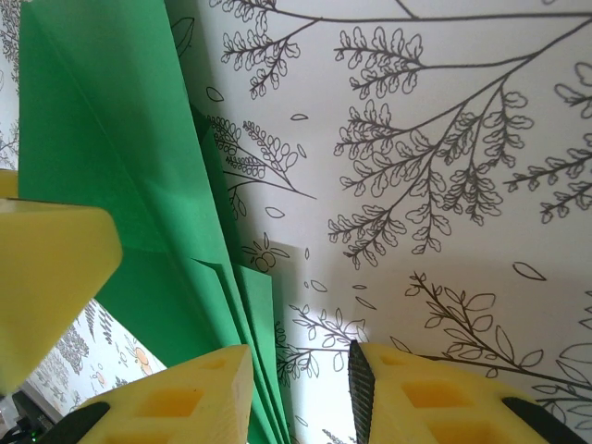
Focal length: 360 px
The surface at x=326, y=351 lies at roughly 10.5 centimetres from the camera.
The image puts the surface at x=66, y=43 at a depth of 12.4 centimetres.
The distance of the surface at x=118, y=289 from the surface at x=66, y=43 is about 8.7 centimetres.
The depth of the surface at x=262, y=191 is 10.1 centimetres.
